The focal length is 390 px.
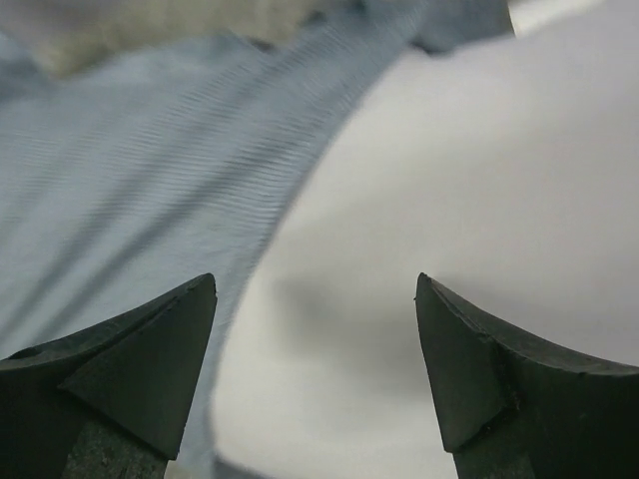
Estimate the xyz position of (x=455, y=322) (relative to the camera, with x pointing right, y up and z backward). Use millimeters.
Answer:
(34, -22, -102)

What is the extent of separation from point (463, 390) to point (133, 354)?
79 millimetres

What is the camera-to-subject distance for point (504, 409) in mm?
74

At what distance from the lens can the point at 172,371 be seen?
110mm

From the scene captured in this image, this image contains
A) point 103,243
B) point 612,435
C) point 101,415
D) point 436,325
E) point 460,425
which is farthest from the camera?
point 103,243

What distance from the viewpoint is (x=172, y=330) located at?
4.30 inches

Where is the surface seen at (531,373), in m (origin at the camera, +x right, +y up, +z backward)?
(0.034, -0.023, -0.064)

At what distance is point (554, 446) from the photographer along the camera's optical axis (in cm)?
6.1

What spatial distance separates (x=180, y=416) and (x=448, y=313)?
84 mm

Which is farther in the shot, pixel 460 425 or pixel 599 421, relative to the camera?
pixel 460 425

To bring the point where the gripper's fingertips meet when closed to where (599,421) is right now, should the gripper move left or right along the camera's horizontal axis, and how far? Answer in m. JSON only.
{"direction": "right", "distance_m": 0.041}

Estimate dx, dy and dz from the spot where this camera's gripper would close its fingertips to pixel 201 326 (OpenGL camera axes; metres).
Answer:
(-0.038, -0.012, 0.016)

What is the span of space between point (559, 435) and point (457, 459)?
51 mm

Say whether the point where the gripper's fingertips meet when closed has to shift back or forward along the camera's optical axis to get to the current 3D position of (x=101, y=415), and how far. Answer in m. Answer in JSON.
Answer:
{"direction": "back", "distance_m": 0.073}

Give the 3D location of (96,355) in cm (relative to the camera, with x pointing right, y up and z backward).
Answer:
(-4.5, -2.3, -7.6)

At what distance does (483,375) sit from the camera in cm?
8.4

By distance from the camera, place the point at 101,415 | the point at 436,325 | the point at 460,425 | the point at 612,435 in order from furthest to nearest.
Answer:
the point at 436,325 → the point at 460,425 → the point at 101,415 → the point at 612,435

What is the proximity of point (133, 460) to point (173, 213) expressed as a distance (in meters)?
0.209

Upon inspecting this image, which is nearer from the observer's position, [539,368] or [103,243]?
[539,368]

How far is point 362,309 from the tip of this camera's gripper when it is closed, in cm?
8.5

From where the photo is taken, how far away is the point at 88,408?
2.86 inches

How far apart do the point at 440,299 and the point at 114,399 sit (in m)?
0.088

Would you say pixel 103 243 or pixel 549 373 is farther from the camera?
pixel 103 243

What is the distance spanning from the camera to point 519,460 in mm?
72

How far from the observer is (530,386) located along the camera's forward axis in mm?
64

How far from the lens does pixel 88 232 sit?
29.4 centimetres

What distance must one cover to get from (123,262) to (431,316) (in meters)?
0.241
